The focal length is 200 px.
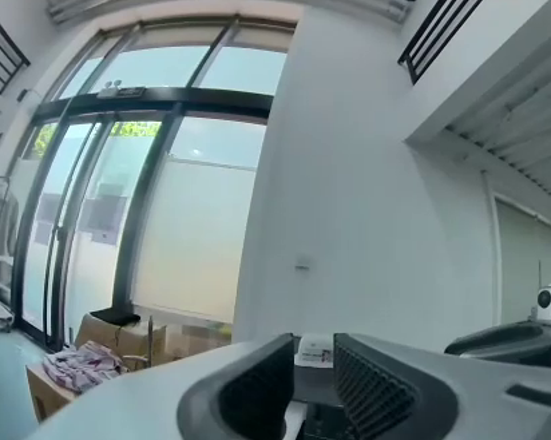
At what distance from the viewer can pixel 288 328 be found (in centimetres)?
107.7

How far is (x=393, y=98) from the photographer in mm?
1668

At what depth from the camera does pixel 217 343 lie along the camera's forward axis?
150.3cm

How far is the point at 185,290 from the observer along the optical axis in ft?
4.873

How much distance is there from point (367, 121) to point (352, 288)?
4.561ft

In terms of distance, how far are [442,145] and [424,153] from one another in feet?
0.945

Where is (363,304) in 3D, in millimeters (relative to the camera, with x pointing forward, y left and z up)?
(1115, -542, -532)

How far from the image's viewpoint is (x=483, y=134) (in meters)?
1.311

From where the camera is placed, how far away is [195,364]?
6.5 centimetres

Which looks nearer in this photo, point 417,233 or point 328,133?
point 417,233

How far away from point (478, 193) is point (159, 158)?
3.145 meters

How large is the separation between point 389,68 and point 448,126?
1009 millimetres

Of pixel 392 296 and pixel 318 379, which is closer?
pixel 318 379

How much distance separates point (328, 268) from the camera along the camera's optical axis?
119.0cm

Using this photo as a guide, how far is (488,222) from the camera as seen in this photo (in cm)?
136.9

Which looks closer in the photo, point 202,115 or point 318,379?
point 318,379

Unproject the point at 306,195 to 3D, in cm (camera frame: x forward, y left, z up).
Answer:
(132.6, -20.7, 16.3)

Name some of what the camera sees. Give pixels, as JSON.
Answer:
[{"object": "machine", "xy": [333, 429]}]
